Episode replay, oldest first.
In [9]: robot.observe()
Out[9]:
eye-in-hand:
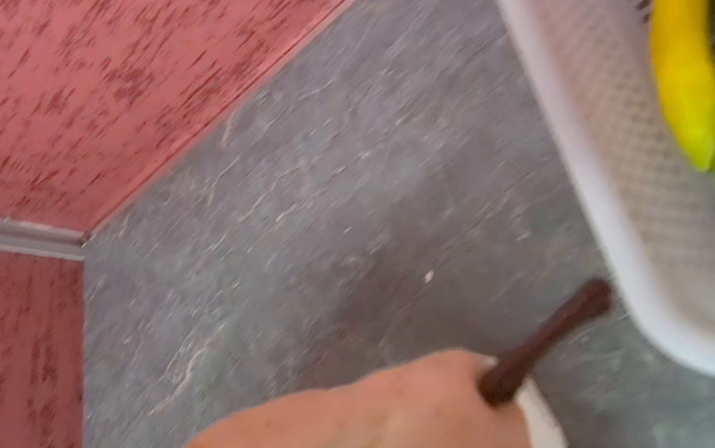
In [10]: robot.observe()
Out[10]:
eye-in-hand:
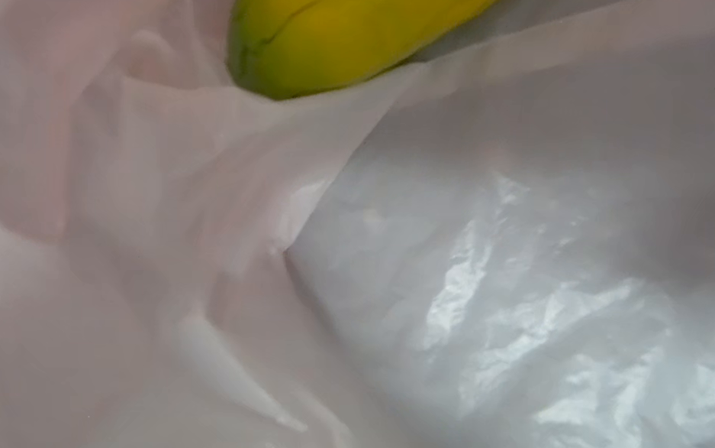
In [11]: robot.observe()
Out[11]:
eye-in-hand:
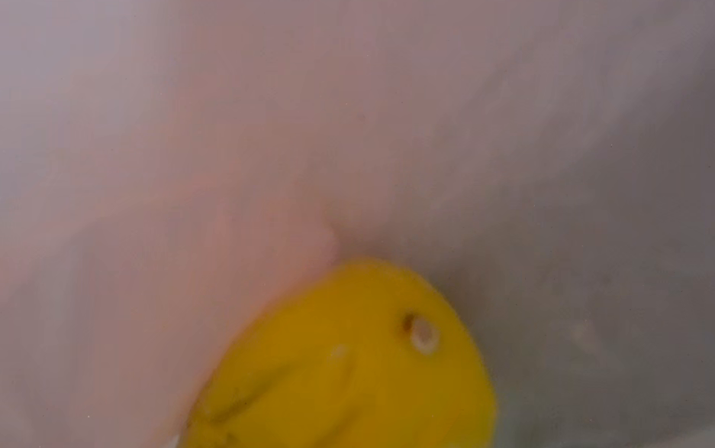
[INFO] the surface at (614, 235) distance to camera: 3.2 inches
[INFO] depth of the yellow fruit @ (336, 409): 3.0 inches
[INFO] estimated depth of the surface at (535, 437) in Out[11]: 3.9 inches
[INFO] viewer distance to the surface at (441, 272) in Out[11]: 4.1 inches
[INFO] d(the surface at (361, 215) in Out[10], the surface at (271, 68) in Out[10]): 2.4 inches
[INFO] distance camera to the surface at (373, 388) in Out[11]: 3.1 inches
